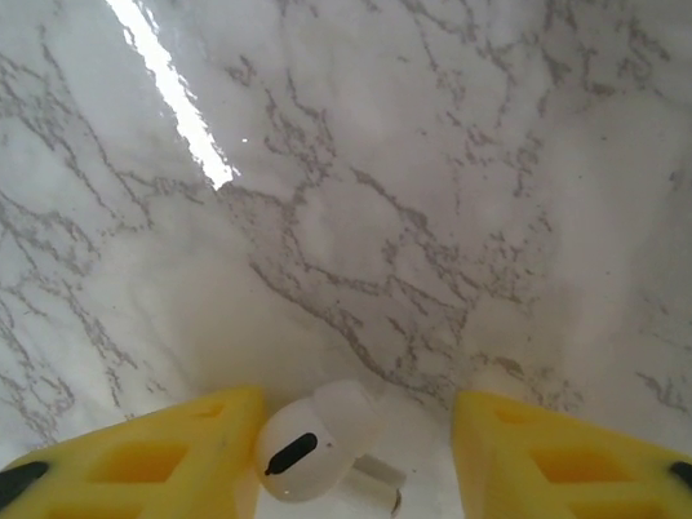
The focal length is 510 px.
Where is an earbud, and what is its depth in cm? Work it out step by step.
Location: (313, 440)
Edges: (266, 488), (364, 389)
Apparent span = √((364 - 266)² + (488 - 389)²) = 139 px
Physical span ≈ 2.2 cm
Distance from the camera = focal length × physical span / apparent span = 510 × 2.2 / 139 = 8.1 cm
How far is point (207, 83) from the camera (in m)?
0.075
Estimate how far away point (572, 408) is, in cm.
9.1
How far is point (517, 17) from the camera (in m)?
0.070
